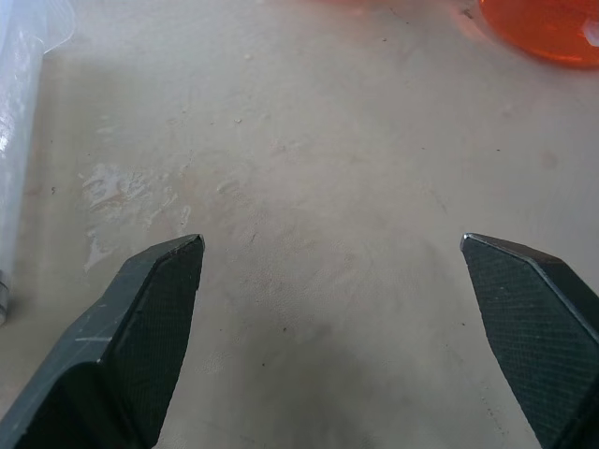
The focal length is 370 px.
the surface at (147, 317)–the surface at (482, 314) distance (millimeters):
77
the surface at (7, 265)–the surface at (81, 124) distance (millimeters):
60
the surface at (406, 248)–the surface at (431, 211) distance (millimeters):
19
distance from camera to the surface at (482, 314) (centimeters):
9
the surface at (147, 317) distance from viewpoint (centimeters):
7
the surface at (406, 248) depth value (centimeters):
13
